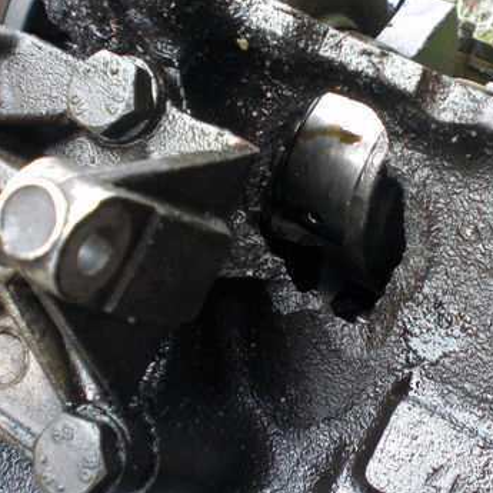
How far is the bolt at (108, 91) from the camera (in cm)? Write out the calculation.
Opposite edges: (66, 96), (162, 96)
Actual size ~ 2.2 cm
Size in pixels = 162 - 66 = 96 px
Focal length ~ 1000 px
Depth = focal length * actual size / size in pixels = 1000 * 2.2 / 96 = 22.9 cm
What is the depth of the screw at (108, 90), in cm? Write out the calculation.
Opposite edges: (66, 96), (162, 96)
Actual size ~ 2.2 cm
Size in pixels = 162 - 66 = 96 px
Depth = focal length * actual size / size in pixels = 1000 * 2.2 / 96 = 22.9 cm
